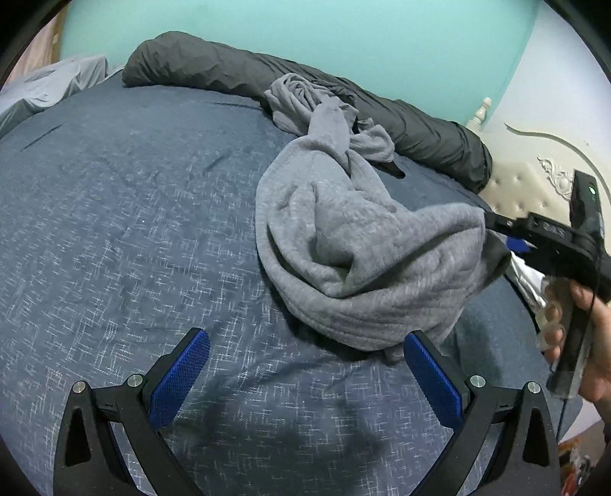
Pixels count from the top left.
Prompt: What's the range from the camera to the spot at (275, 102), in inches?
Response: 21.2 in

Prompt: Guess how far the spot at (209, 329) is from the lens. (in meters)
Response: 0.185 m

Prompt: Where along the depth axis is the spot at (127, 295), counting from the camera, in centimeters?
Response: 16.7 cm

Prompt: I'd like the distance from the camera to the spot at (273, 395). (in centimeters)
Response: 16.7 cm

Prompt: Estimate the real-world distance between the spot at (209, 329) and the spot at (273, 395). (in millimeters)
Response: 78 mm

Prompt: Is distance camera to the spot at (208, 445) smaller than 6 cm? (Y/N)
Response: N

